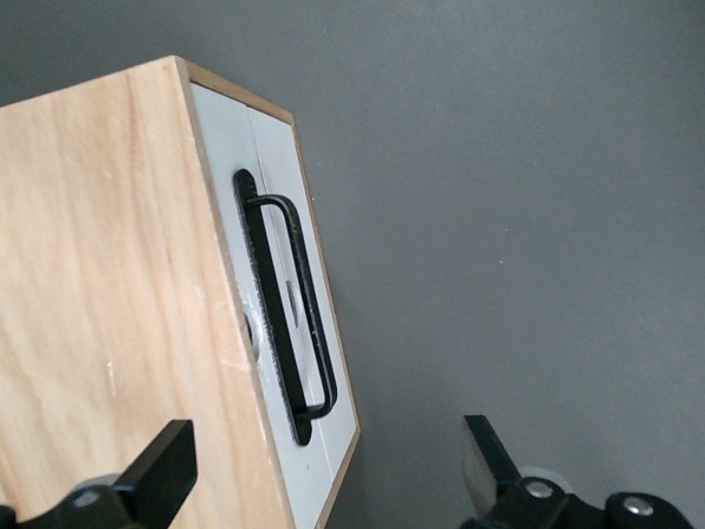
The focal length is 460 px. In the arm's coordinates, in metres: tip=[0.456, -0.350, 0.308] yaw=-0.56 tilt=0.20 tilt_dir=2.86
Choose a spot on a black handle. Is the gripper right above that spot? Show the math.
Black handle: pixel (302, 413)
Going straight down, the gripper lands at: (407, 290)
Gap right in the image ≈ -0.062 m
Gap up in the image ≈ -0.063 m
Image right, in the arm's axes = (cos(yaw), sin(yaw)) = (cos(-0.56), sin(-0.56)) = (0.847, -0.531)
Image up, in the arm's axes = (-sin(yaw), cos(yaw)) = (0.531, 0.847)
Move = gap right × image right + gap up × image up = -0.062 × (0.847, -0.531) + (-0.063) × (0.531, 0.847) = (-0.086, -0.020) m
Target = tip + move = (0.456, -0.350) + (-0.086, -0.020) = (0.370, -0.370) m
Length of the move = √((-0.086)² + (-0.020)²) = 0.088 m
Lined up (within 0.02 m)? 0.088 ≥ 0.02, so no
